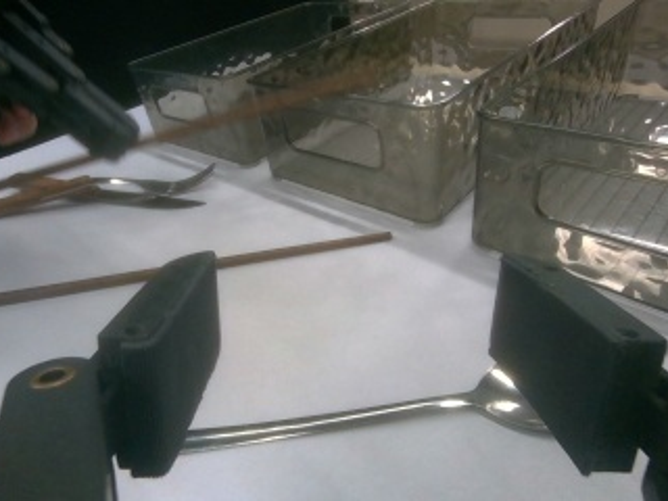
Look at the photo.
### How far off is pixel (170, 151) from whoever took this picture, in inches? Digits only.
17.0

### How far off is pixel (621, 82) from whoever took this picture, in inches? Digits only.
15.3

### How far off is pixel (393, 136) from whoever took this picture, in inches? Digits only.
10.2

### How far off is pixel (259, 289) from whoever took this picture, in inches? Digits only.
10.0

